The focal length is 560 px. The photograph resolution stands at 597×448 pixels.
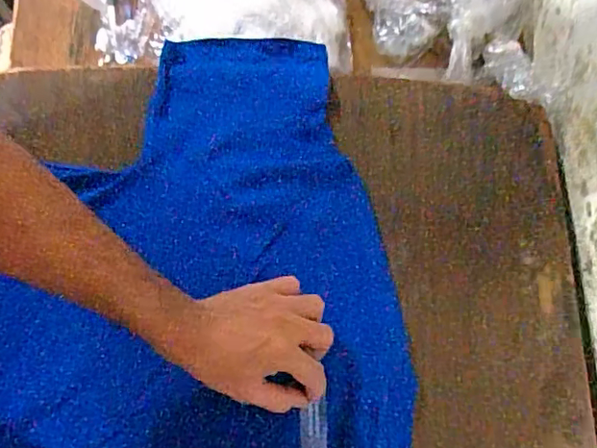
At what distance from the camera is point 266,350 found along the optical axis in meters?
0.451

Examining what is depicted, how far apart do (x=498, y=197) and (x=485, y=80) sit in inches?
5.50

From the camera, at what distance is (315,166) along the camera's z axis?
1.896 feet

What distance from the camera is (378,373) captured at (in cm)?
53.6

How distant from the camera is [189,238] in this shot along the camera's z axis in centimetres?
53.7

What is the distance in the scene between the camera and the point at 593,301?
0.576m

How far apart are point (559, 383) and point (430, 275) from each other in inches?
5.74

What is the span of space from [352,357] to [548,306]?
19.6cm

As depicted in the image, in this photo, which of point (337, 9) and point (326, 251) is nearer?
point (326, 251)

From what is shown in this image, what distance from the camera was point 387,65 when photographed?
2.173 feet

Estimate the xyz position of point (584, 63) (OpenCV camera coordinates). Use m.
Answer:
(0.275, -0.158, 0.576)

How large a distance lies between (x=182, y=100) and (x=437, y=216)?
28.5 cm

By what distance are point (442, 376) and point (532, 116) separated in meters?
0.290

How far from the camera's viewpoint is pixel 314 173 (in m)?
0.577

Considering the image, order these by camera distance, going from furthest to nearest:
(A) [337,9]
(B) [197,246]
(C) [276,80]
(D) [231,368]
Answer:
(A) [337,9]
(C) [276,80]
(B) [197,246]
(D) [231,368]

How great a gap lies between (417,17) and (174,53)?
285 millimetres

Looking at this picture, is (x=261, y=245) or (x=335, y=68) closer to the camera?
(x=261, y=245)

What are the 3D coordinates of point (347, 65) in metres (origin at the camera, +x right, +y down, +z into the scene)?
(0.053, -0.184, 0.654)

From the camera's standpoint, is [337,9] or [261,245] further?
[337,9]

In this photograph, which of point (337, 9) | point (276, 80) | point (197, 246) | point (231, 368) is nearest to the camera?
point (231, 368)

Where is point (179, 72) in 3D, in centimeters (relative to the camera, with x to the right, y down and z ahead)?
(-12.8, -16.1, 57.8)

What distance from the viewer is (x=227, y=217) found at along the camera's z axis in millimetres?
551

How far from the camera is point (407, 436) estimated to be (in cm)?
52.6
